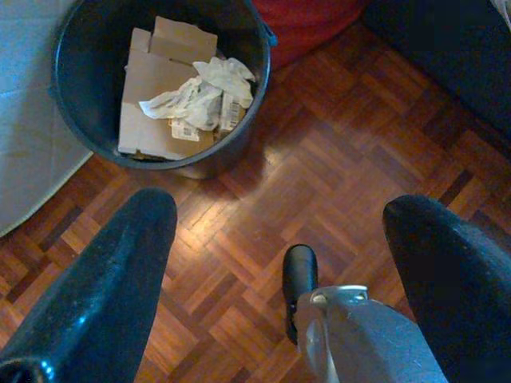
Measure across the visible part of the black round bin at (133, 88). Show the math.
True size ≈ 27.0 cm
Opposite edges: (54, 88), (266, 88)
Apparent size = 266 − 54 = 212 px
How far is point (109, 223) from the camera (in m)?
0.075
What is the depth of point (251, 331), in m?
0.635
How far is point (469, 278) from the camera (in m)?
0.064
